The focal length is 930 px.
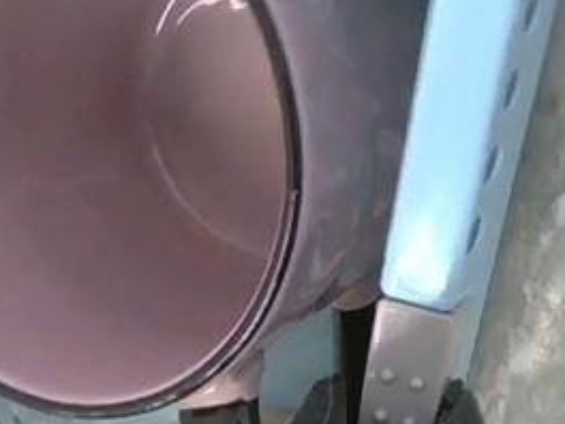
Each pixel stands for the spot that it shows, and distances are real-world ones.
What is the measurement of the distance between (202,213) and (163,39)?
4.0 cm

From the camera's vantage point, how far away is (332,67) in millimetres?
137

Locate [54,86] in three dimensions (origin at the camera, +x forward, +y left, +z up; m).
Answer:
(0.195, 0.044, 0.024)

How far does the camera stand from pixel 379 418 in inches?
5.13

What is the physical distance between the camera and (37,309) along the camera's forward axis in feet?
0.579

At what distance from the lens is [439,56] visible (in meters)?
0.120

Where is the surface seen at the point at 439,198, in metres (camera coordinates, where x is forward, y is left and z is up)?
(0.124, -0.021, 0.002)

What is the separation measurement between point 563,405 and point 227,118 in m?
0.100

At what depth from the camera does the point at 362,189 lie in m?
0.143

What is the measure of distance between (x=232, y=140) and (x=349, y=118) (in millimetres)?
81

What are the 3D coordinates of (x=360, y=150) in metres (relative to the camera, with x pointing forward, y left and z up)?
(0.141, -0.012, 0.009)

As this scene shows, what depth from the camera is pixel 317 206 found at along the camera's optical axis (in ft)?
0.444

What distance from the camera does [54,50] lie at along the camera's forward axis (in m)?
0.191

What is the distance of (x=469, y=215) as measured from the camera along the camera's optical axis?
12.3 cm

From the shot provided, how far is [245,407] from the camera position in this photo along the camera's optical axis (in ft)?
0.505
